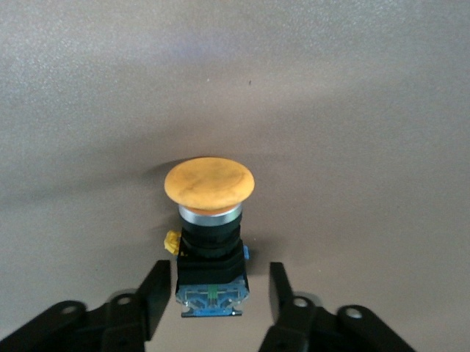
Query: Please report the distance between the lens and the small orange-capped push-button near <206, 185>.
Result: It's 11.4cm away.
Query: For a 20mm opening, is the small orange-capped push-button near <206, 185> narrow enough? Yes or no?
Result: No
